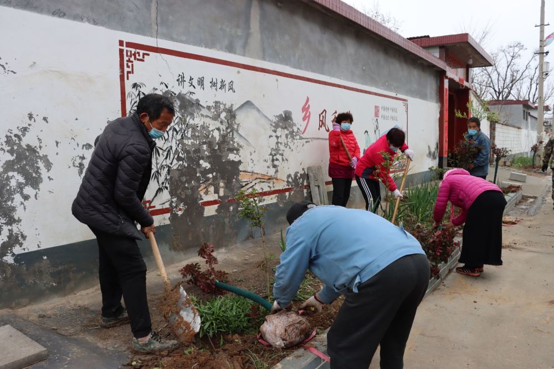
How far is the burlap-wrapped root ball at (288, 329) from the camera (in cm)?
284.0
